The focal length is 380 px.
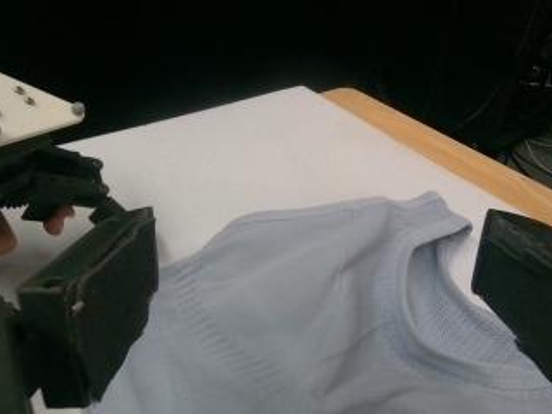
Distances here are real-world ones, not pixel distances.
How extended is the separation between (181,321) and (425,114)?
1.50 meters

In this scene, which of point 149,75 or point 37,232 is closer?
point 37,232

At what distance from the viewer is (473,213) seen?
14.03 inches

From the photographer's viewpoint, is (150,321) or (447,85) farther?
(447,85)

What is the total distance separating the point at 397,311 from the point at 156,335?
0.501 ft

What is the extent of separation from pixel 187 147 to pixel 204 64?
48.6 centimetres

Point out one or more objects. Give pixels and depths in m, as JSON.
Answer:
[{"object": "neckline", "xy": [430, 285], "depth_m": 0.282}]

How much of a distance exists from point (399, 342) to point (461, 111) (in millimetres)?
1403

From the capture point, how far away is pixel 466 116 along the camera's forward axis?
140.5 cm

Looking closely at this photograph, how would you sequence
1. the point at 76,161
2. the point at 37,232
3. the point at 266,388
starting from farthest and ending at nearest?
the point at 37,232, the point at 76,161, the point at 266,388

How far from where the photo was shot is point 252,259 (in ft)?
0.85

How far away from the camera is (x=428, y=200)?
12.79 inches

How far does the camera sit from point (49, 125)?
0.665 feet

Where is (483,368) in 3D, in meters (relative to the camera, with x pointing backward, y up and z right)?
(-0.221, -0.096, 0.123)

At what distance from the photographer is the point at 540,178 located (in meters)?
1.46

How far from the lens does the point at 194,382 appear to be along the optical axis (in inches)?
8.04

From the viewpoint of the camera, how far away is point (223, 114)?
511 millimetres

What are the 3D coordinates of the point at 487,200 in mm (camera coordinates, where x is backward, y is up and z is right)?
(-370, 6, 210)
